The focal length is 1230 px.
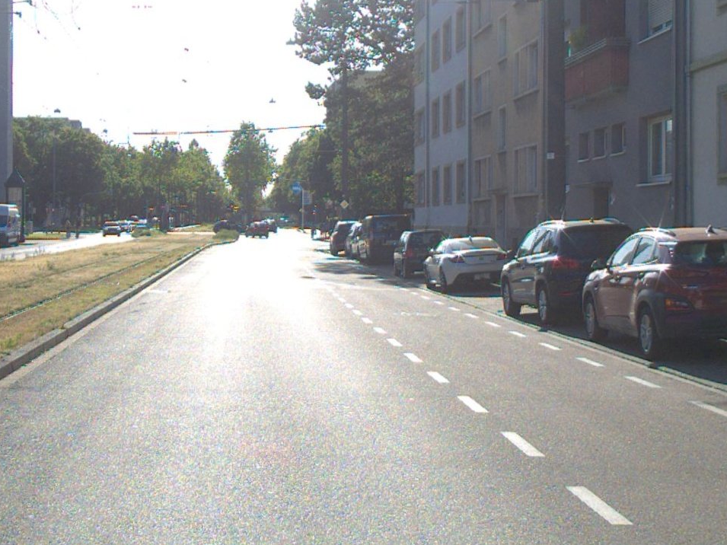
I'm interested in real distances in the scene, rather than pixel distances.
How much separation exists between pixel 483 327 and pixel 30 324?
25.1ft

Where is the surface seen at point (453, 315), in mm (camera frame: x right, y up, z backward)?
(1753, -795, -24464)

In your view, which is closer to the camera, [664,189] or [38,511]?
[38,511]

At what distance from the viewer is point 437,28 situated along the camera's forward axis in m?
58.9

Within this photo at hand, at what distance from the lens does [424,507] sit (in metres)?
7.30

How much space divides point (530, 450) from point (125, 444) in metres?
3.01

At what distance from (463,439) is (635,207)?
806 inches

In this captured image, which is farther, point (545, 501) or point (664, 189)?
point (664, 189)

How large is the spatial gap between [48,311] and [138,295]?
6.99 meters

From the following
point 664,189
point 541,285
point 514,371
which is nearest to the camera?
point 514,371

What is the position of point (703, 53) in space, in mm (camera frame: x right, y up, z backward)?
(6812, 4213, -25101)

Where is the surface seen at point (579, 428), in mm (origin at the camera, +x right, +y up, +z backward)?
(1793, -1228, -10457)

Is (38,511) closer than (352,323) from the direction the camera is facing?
Yes

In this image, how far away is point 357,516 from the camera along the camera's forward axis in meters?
7.05

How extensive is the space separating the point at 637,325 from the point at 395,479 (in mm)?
8637

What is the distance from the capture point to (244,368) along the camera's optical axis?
14.5m

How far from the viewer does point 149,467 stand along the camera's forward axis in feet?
27.4

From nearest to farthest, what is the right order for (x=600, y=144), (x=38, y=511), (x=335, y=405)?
1. (x=38, y=511)
2. (x=335, y=405)
3. (x=600, y=144)

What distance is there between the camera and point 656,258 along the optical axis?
618 inches

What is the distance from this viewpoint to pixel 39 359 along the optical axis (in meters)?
14.3

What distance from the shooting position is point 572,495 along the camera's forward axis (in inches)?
304

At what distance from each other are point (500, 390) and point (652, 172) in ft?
56.3

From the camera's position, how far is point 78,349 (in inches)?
637
